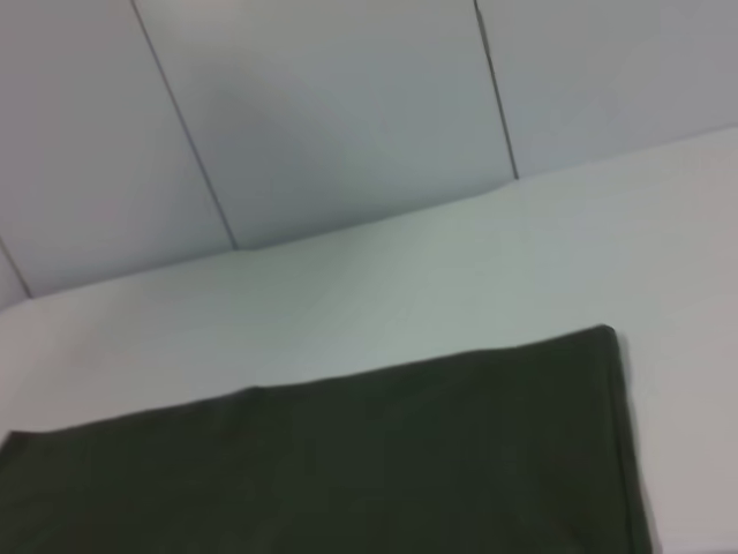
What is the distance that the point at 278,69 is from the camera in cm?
83.7

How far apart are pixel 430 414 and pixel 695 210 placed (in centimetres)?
34.0

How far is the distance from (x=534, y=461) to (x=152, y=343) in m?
0.481

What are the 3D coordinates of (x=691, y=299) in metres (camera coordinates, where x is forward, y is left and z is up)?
(0.500, -0.224, -0.014)

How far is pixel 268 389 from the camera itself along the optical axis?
0.562 m

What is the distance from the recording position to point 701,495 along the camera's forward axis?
1.105ft

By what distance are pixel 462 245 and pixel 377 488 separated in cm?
36.7

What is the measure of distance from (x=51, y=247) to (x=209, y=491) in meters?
0.706

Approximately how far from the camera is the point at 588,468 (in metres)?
0.374

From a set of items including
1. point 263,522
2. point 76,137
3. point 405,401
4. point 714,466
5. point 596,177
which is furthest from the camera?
point 76,137

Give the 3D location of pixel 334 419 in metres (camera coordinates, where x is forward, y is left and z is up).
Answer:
(0.491, 0.028, -0.098)

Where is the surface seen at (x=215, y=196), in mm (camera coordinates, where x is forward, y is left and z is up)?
(932, 213, 111)

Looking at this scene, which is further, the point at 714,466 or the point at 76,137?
the point at 76,137

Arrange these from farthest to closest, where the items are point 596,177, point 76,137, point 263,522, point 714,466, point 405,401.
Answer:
point 76,137, point 596,177, point 405,401, point 263,522, point 714,466

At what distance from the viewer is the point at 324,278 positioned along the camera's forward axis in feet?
2.503

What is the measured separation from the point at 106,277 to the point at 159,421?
1.723 ft

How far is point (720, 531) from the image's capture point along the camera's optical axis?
315 millimetres

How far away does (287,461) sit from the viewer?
0.462 m

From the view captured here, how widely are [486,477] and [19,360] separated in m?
0.653

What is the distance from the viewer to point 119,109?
35.76 inches

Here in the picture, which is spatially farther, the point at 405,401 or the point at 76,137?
the point at 76,137

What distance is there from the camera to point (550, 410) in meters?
0.426

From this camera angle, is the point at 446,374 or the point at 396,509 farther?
the point at 446,374
